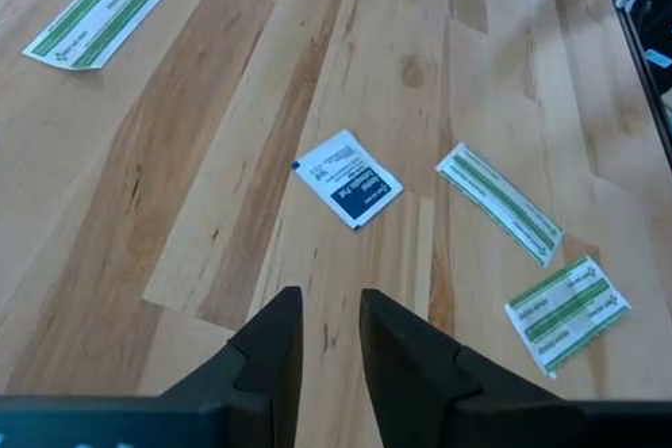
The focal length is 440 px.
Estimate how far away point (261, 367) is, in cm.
6.6
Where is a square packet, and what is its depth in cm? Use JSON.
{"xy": [349, 180], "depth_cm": 24.7}
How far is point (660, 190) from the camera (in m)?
0.352
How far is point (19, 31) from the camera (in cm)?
22.3
